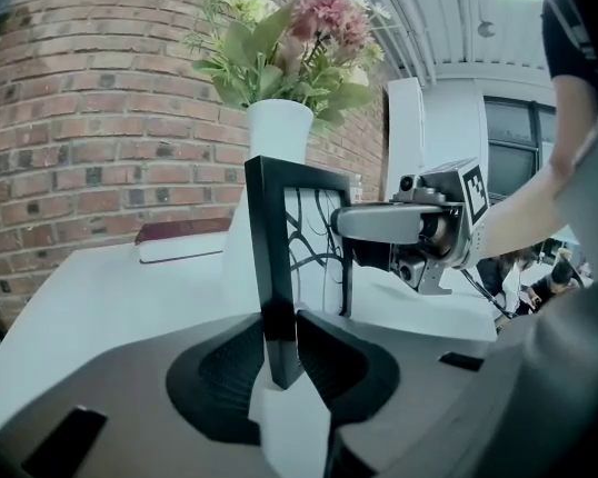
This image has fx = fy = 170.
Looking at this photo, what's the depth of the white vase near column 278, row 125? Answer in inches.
Estimated at 4.3in.
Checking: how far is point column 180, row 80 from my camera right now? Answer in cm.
Roughly 26.4cm from the viewpoint.
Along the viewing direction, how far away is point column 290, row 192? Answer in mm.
Point column 290, row 192 sits about 106mm away.
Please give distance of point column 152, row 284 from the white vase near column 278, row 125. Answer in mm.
Somewhere around 273mm.
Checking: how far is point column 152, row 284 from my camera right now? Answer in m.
It's roughly 0.198m from the lens.
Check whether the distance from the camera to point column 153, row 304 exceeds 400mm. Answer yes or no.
No.
